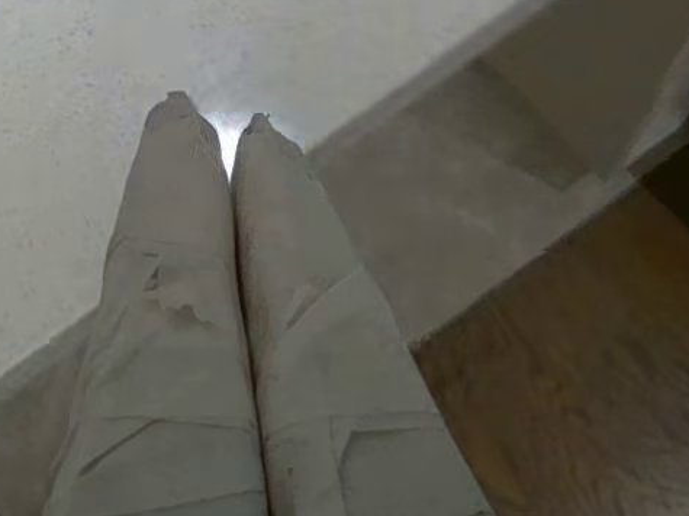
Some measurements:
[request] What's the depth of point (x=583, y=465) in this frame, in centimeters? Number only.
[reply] 141.4
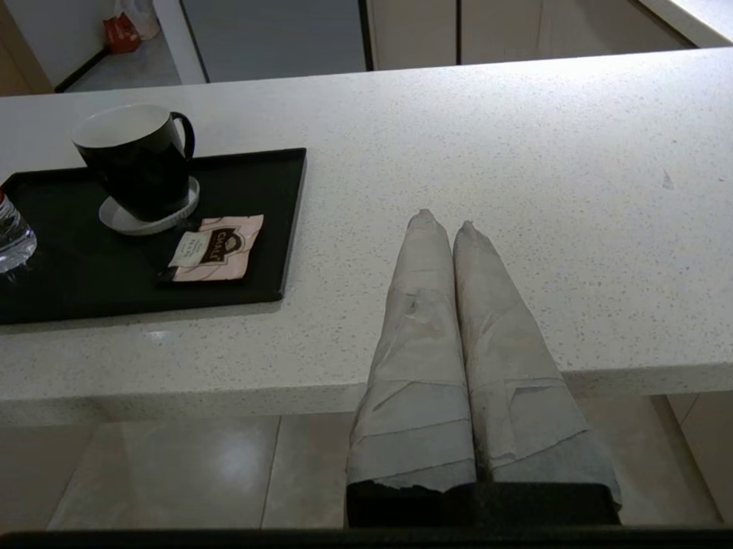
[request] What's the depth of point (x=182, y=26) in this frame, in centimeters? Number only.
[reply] 180.0
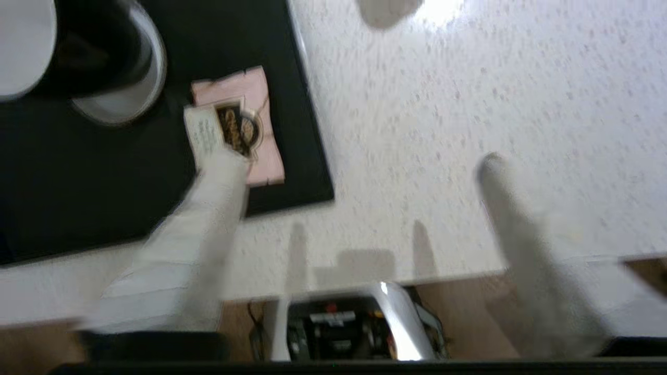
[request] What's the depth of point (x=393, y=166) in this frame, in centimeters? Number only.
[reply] 26.3
